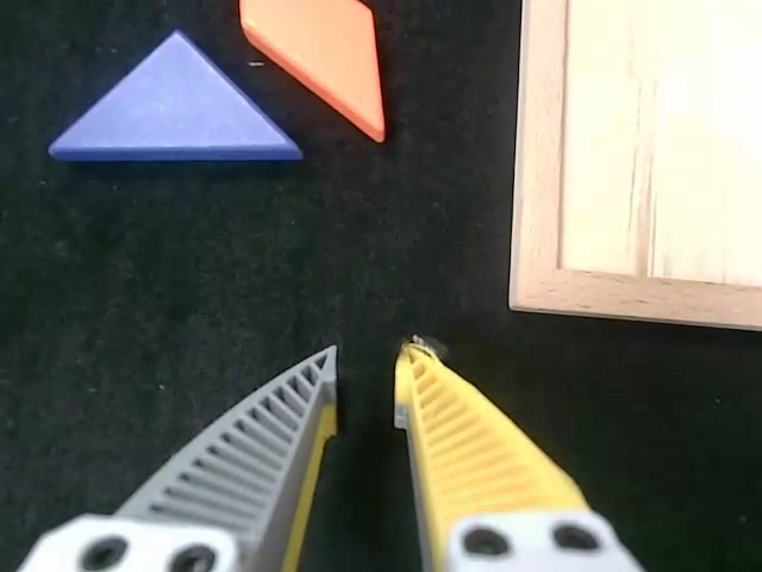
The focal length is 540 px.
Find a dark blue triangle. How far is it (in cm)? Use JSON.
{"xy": [175, 110], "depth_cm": 13.8}
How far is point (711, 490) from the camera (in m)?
0.130
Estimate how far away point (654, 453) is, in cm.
13.2
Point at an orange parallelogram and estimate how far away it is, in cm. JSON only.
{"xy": [322, 41], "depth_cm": 13.9}
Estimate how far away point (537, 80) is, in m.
0.141
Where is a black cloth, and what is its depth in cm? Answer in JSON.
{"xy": [162, 286], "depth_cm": 14.2}
